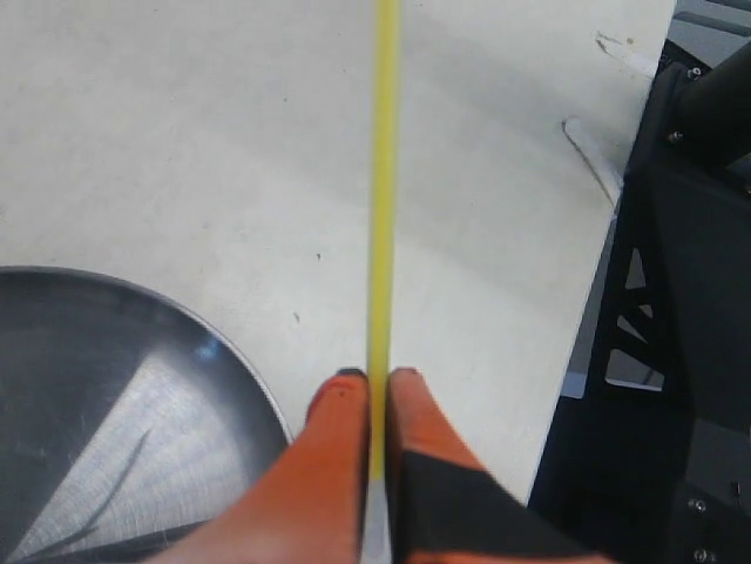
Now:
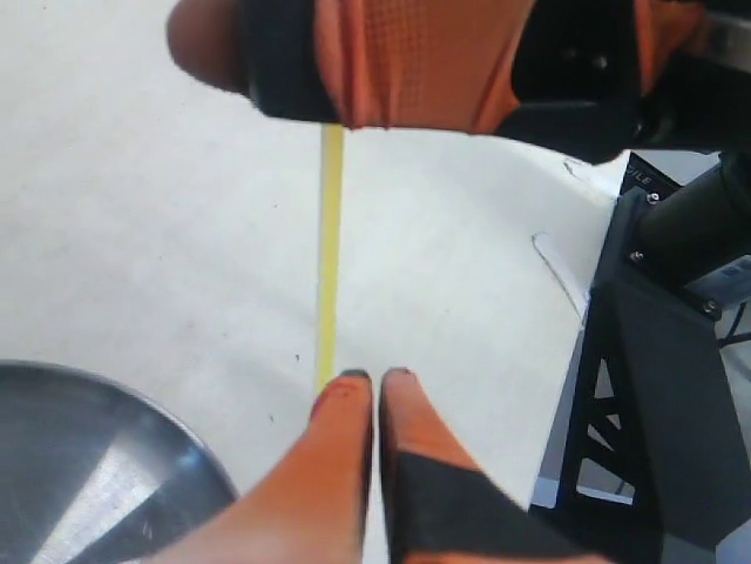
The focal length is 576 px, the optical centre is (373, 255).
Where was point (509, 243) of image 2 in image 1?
[538, 131]
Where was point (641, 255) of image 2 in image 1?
[680, 135]
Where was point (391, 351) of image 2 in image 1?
[415, 248]
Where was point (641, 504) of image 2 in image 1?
[670, 392]
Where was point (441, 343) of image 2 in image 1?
[467, 238]
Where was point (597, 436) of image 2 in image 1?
[628, 327]
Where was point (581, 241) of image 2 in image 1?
[615, 125]
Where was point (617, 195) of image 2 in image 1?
[654, 74]
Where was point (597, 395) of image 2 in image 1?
[629, 285]
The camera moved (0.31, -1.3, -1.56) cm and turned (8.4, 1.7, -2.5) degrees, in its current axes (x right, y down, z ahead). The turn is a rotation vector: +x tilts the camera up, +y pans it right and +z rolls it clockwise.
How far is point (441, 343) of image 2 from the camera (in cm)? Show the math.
Same point in image 1: (467, 238)
Lens distortion: small
Without the rotation = (467, 238) rotated by (-8.4, -1.7, 2.5) degrees = (449, 326)
Shift in y = 326 − 343 = -17 px
Pixels from centre = 326 − 255 = 71 px
Depth = (focal length × move down − pixels from centre × move ahead) ÷ shift = (576 × (-1.3) − 71 × (-1.56)) ÷ (-17) = (-748.8 − (-110.76)) ÷ (-17) = -638.04 ÷ (-17) = 37.5 cm
